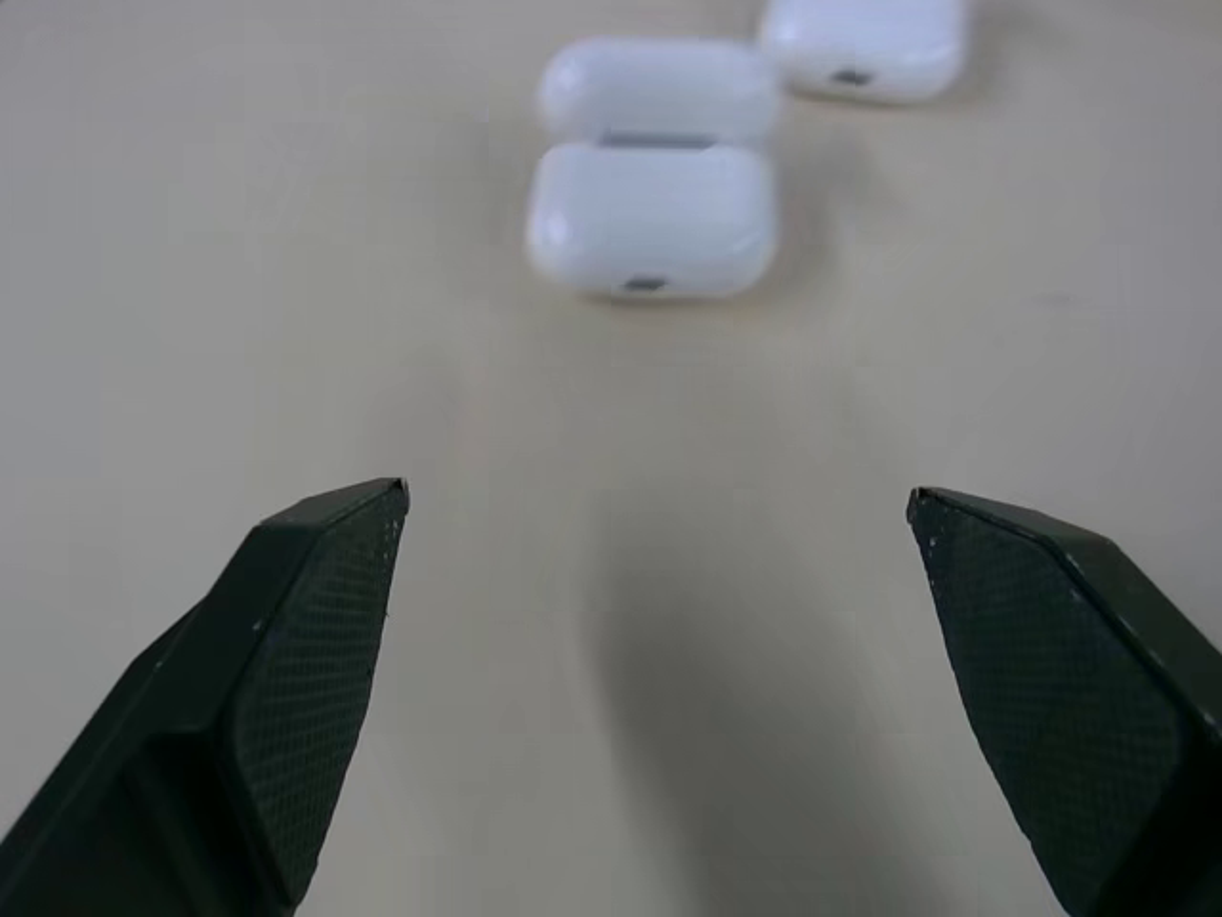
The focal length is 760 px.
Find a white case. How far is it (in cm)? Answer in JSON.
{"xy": [625, 220], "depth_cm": 15.6}
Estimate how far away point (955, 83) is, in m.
0.206
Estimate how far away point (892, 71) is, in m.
0.188
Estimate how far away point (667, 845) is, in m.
0.110
